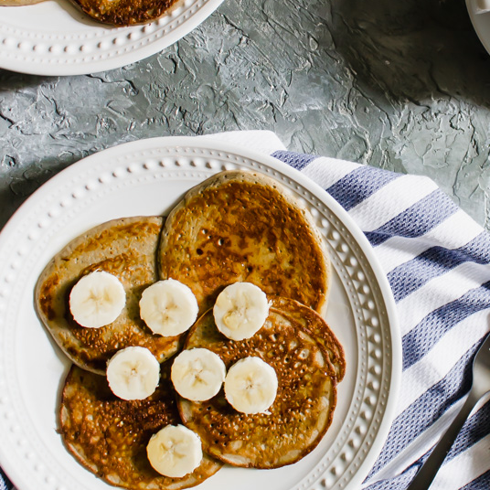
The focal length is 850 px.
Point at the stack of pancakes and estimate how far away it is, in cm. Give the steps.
Pixel: (206, 264)
Opposite edges: (93, 470), (296, 201)
Size in pixels = √((296 - 93)² + (470 - 201)²) = 337 px
Real size ≈ 20.5 cm
Distance = focal length × real size / size in pixels = 850 × 20.5 / 337 = 51.7 cm
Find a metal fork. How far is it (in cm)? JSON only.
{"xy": [482, 383], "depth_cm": 55.7}
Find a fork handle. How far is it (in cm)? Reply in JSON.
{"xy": [420, 483], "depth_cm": 55.2}
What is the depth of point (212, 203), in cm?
51.7
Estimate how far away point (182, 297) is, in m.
0.504
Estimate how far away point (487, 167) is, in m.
0.575
